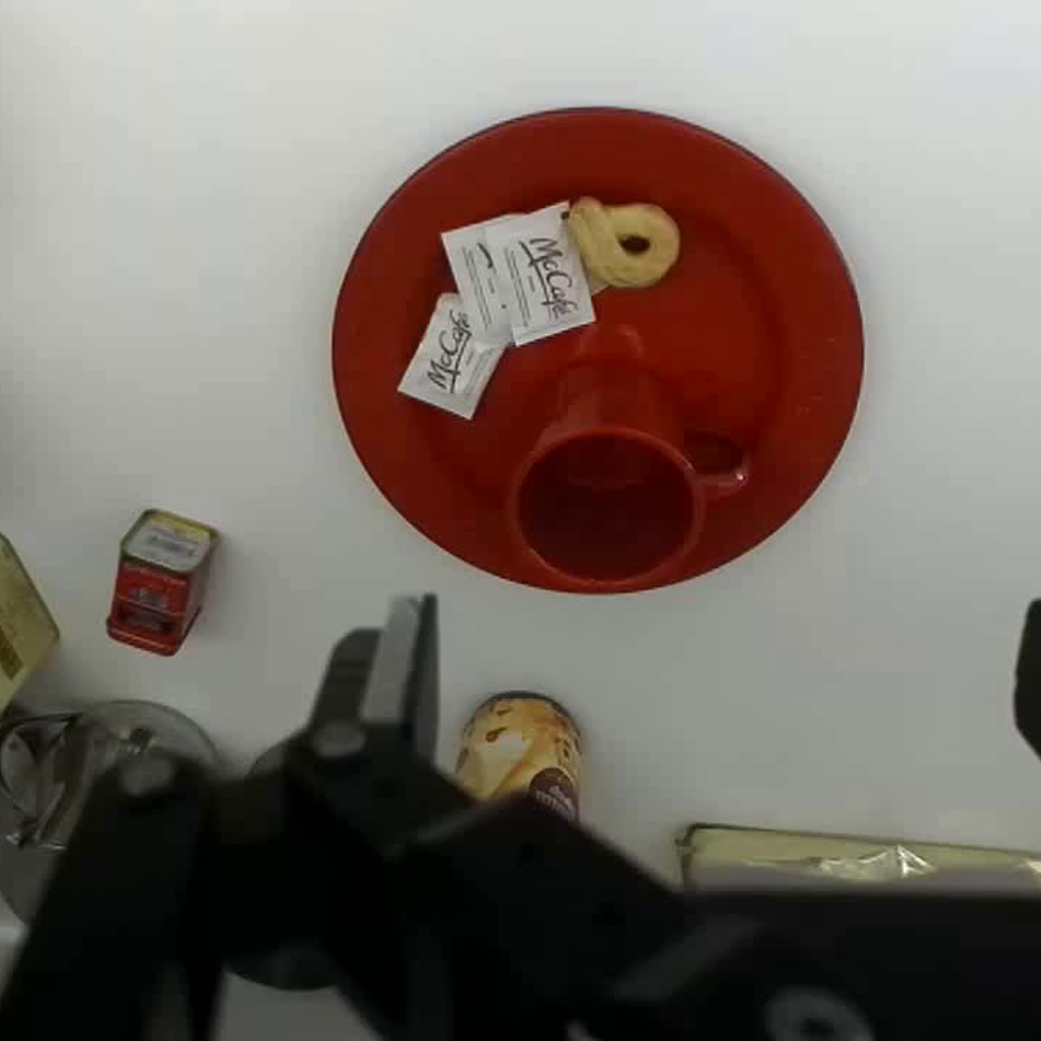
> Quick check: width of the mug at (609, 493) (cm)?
8.7 cm
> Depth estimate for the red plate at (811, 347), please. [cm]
48.6 cm
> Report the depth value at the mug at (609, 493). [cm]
51.9 cm
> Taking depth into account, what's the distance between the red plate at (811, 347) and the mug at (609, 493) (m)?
0.116 m
